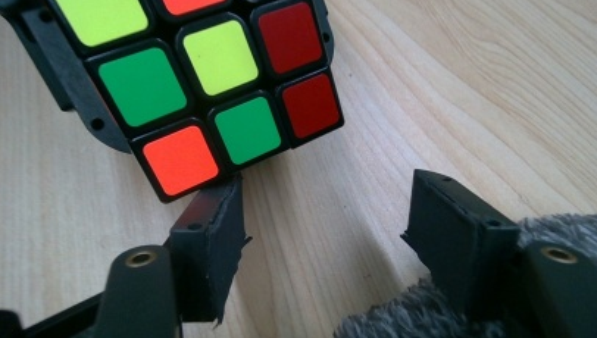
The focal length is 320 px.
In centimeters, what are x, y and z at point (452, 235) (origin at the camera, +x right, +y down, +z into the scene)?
(3.7, 1.6, 7.6)

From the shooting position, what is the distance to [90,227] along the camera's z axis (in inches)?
4.58

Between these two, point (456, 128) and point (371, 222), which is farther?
point (456, 128)

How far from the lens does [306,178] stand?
130mm

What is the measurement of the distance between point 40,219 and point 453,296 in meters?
0.139

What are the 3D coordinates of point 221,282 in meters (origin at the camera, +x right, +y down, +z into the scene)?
(-0.017, 0.025, 0.069)

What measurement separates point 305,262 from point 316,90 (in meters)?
0.060

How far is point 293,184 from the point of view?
12.8 cm

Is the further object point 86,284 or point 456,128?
point 456,128

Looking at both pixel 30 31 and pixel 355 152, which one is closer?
pixel 30 31

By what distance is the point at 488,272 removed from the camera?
2.68 inches

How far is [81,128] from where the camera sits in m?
0.136

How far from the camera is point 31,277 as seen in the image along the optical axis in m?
0.108

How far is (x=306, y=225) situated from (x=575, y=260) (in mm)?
78

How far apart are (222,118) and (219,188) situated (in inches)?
0.79

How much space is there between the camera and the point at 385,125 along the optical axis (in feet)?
0.472

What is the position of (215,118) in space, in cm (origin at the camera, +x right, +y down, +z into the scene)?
(-2.3, -1.4, 8.7)

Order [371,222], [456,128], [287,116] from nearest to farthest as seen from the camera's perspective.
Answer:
[287,116] → [371,222] → [456,128]

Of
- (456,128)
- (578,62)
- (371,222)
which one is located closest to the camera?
(371,222)

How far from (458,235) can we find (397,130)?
0.253 ft

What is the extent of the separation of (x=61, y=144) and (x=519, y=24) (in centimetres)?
24.3

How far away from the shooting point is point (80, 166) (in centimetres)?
12.8

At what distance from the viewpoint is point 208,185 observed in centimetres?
8.2
